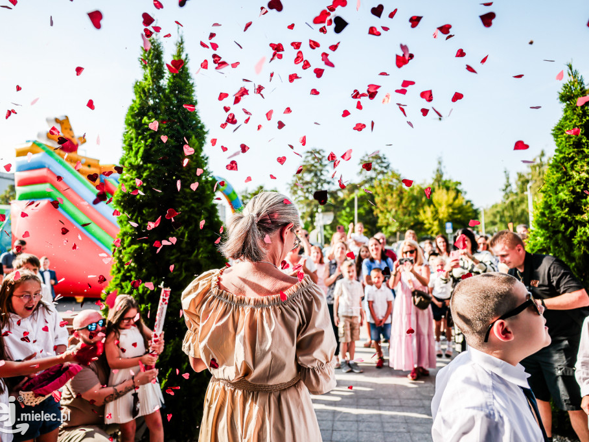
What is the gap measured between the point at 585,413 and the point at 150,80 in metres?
5.42

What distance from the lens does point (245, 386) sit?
2.14 meters

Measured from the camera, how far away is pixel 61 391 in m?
3.63

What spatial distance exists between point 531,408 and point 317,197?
1.85m

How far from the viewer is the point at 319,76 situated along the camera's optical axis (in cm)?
318

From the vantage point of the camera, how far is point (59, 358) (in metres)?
2.91

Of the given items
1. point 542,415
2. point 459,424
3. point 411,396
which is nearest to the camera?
point 459,424

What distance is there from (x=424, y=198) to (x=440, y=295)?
3835cm

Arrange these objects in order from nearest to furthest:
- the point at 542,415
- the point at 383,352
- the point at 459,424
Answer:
the point at 459,424 < the point at 542,415 < the point at 383,352

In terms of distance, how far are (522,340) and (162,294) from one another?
267cm

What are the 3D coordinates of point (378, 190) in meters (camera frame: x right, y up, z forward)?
(7.71, 2.78, 38.62)

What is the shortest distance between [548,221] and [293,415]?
12.5ft

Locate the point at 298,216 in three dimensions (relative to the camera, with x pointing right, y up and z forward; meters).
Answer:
(0.02, 0.02, 2.23)

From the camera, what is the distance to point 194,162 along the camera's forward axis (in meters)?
4.55

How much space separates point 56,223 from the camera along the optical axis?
11960 millimetres

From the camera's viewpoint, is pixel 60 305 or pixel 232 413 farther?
pixel 60 305

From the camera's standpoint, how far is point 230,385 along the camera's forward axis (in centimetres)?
219

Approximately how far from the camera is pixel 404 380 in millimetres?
6375

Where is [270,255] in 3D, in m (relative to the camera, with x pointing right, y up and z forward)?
(-0.13, -0.18, 2.20)

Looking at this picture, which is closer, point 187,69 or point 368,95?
point 368,95

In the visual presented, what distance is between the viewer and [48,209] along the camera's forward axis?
12.1 metres

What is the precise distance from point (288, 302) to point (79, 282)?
12748 mm

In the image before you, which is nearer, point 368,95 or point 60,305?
point 368,95
